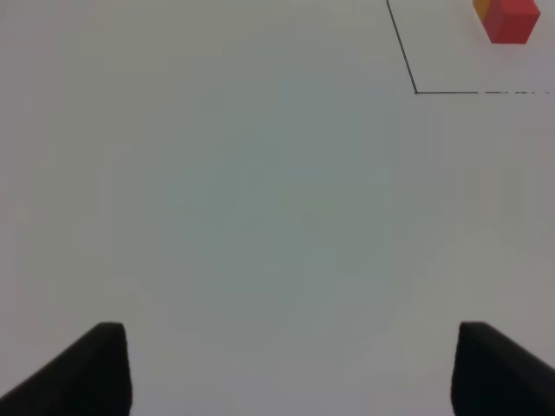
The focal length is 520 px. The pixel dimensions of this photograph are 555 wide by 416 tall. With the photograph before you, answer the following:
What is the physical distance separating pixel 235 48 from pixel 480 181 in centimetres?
28.1

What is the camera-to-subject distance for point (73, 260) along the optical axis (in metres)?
0.390

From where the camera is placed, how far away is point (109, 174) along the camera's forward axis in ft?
1.446

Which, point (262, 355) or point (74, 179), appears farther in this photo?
point (74, 179)

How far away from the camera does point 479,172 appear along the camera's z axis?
46.6 cm

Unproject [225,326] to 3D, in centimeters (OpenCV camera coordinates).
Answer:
(-4.0, 8.0, 36.5)

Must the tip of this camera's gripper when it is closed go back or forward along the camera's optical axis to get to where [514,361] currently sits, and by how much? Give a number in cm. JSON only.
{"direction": "back", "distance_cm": 1.8}

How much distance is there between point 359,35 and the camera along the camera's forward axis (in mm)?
578

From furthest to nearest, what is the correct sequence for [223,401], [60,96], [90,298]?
[60,96]
[90,298]
[223,401]

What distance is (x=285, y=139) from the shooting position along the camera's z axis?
477 mm

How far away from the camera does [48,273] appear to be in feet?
1.253

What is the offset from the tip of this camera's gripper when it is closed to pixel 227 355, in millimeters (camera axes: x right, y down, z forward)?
(-40, 66, 229)

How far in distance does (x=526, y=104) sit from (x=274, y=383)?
375 millimetres

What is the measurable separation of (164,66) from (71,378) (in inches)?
18.57

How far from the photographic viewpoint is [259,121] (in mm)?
489

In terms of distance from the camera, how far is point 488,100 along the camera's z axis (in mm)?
524

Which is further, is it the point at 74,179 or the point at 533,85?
the point at 533,85

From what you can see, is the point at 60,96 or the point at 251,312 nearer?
the point at 251,312

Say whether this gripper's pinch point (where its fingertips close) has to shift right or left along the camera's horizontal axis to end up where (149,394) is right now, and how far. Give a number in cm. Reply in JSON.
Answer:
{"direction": "left", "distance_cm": 8.7}

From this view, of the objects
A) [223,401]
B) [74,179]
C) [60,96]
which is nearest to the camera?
[223,401]

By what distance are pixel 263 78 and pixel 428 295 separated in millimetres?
271

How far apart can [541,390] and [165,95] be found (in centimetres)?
46.0

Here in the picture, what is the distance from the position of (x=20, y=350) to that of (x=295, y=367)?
0.590 feet

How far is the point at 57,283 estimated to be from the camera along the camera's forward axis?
0.377 meters

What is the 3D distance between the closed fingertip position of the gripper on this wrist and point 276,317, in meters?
0.252

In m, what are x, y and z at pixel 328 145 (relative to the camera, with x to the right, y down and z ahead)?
(0.042, -0.060, 0.476)

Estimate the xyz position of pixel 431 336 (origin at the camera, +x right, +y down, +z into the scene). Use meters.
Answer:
(0.104, 0.087, 0.369)
